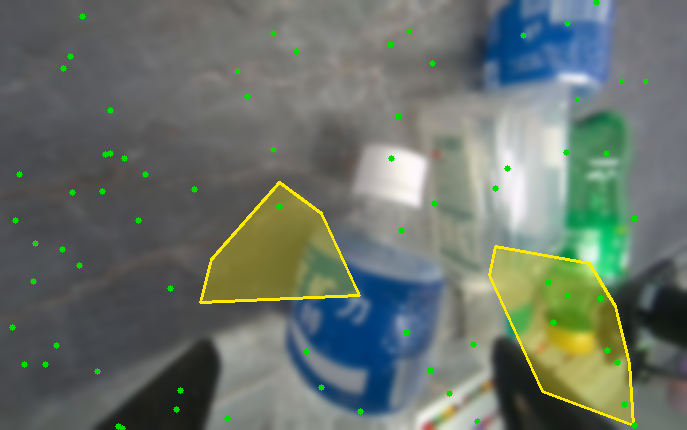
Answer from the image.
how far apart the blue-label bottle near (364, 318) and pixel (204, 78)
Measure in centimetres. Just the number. 11.4
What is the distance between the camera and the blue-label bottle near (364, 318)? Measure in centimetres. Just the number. 9.8
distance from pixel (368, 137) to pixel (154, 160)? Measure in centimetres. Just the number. 10.4
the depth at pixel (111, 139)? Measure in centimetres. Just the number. 10.8
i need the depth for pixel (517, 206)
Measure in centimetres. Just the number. 13.0
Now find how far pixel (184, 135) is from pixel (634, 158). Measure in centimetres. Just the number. 45.4
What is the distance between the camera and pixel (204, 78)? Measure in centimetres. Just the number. 11.9
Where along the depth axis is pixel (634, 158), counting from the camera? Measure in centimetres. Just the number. 31.3
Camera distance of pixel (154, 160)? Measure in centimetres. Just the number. 11.5
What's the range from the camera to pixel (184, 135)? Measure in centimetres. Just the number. 11.8
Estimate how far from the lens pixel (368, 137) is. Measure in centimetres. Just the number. 15.7
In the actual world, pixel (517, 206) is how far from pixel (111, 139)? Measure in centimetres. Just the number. 17.6
